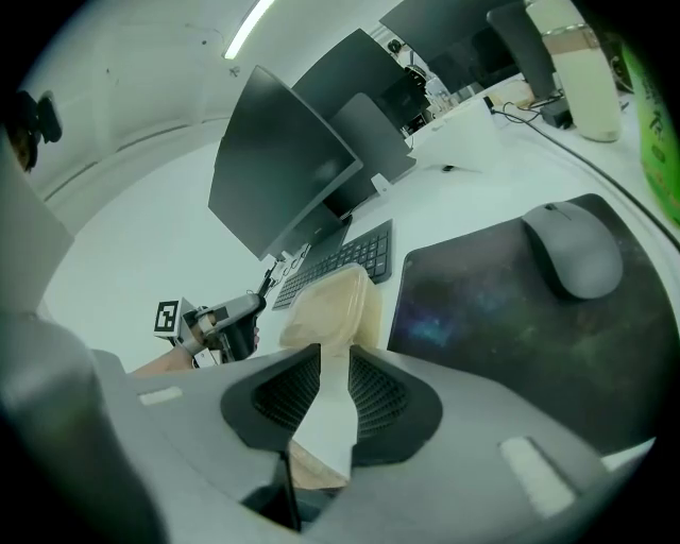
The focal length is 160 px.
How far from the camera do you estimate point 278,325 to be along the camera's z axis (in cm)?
39.5

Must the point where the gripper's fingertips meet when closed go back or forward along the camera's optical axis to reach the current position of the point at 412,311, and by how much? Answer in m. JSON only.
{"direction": "forward", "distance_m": 0.051}

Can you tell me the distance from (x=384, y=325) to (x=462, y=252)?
121 mm

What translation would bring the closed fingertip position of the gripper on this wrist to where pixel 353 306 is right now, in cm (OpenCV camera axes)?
(2.1, -1.4, 5.8)

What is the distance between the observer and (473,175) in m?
0.20

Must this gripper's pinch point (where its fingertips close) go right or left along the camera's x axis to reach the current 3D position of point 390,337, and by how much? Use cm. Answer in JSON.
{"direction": "right", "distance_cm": 6.0}

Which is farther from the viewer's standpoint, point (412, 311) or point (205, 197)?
point (205, 197)

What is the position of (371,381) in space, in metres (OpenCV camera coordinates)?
(0.018, 0.064, 0.079)

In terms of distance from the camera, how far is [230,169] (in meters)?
0.36

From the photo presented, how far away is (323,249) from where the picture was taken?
47.8cm

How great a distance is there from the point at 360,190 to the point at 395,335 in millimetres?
443

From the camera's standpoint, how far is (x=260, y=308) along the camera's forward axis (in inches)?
9.36

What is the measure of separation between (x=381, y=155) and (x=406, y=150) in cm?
6.5

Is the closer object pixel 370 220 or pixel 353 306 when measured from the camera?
pixel 353 306

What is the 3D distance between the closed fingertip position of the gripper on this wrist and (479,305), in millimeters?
128

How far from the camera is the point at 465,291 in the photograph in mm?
126

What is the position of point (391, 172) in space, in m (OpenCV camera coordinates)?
(0.144, -0.269, 0.395)

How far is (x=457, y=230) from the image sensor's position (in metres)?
0.18

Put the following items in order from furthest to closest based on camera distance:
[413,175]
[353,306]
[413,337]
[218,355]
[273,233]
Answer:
1. [273,233]
2. [413,175]
3. [218,355]
4. [353,306]
5. [413,337]

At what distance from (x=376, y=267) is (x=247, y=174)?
1.341 feet

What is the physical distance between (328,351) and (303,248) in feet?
2.00

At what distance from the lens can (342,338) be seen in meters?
0.15

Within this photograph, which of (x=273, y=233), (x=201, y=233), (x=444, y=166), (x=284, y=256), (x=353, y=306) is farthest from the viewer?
(x=201, y=233)

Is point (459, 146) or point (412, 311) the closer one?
point (412, 311)

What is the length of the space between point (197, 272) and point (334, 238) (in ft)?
4.87

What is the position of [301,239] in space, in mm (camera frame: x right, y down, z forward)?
(-172, -134, 703)

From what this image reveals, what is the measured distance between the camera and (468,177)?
0.21 meters
